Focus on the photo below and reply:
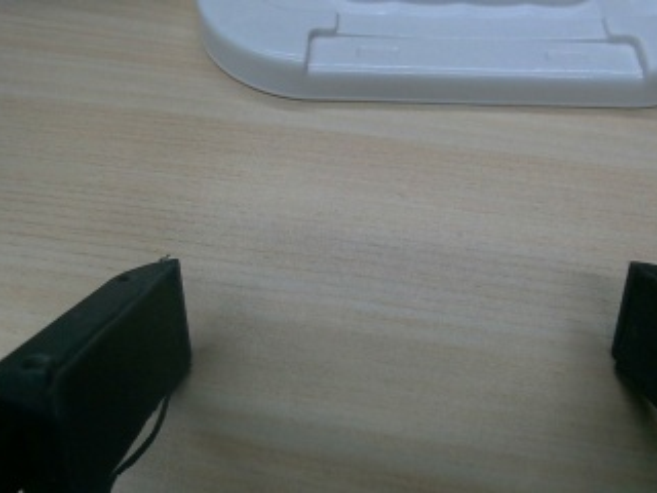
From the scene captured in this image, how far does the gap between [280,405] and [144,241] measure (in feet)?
0.175

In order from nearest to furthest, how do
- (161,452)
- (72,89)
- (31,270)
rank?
(161,452), (31,270), (72,89)

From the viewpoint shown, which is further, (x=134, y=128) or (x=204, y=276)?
(x=134, y=128)

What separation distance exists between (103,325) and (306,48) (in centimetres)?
9.5

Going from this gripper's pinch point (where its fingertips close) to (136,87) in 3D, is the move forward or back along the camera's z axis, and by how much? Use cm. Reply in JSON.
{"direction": "forward", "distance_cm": 2.8}

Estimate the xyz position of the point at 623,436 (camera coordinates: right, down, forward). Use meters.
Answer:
(0.060, 0.038, 0.086)

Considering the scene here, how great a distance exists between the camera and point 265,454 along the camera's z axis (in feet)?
0.292

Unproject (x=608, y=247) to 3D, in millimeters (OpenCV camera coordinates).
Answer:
(69, 0, 105)

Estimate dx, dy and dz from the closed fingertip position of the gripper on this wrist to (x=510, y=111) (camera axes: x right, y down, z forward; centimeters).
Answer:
(3.7, -4.6, 1.5)

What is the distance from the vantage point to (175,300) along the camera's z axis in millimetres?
79

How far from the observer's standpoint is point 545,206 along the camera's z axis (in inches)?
4.38

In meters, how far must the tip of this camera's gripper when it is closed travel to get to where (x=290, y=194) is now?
0.034

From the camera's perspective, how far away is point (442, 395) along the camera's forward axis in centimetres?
9.2

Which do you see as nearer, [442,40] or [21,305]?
[21,305]

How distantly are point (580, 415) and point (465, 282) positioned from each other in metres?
0.036

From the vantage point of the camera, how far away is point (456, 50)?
125 millimetres

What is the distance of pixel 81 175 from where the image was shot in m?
0.124

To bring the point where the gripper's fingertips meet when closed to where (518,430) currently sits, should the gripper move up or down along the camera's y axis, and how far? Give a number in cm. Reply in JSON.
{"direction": "down", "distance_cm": 3.1}

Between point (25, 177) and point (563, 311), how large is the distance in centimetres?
14.2

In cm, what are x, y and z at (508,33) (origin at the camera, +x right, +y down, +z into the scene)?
(5.4, -6.3, 12.9)

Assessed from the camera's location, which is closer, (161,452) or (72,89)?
(161,452)

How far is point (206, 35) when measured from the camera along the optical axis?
0.137 m

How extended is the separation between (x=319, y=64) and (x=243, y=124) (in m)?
0.027

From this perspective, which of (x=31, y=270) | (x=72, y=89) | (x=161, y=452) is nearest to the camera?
(x=161, y=452)

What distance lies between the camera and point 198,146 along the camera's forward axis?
12.7 cm

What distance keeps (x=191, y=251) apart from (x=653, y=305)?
9.7 centimetres

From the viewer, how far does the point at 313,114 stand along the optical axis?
0.130 m
